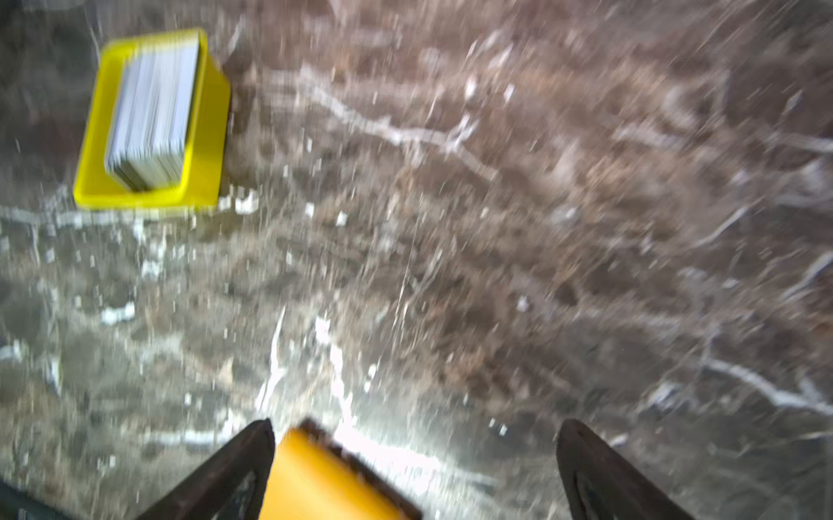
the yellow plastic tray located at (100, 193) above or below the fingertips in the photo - Above
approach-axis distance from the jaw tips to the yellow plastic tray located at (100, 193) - 0.169 m
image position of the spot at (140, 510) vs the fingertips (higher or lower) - Lower
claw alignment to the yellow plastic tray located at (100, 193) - Left 0.242 m, up 0.035 m
